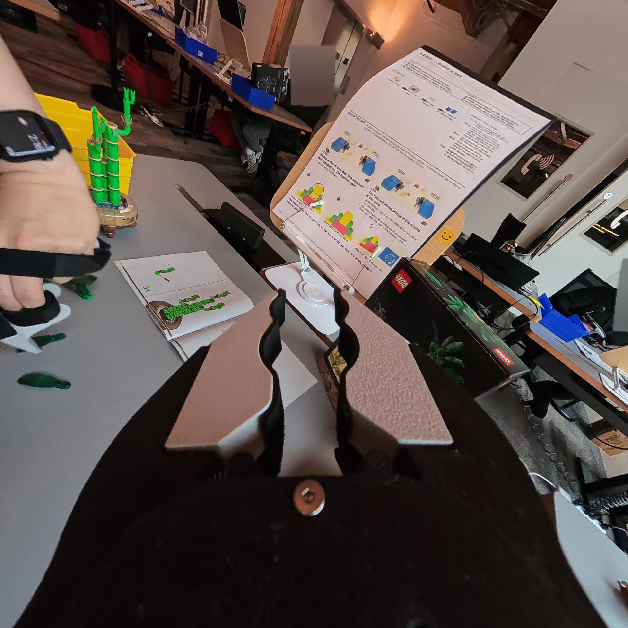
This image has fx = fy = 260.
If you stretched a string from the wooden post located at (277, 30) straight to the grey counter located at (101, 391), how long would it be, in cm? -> Close to 395.4 cm.
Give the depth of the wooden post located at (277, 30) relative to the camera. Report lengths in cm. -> 278.7 cm.
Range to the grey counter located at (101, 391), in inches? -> 12.9 in or so.
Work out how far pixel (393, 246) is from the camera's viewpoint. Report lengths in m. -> It's roughly 0.464 m from the lens.
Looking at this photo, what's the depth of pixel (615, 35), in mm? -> Maybe 2687 mm.
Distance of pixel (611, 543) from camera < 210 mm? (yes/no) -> No.
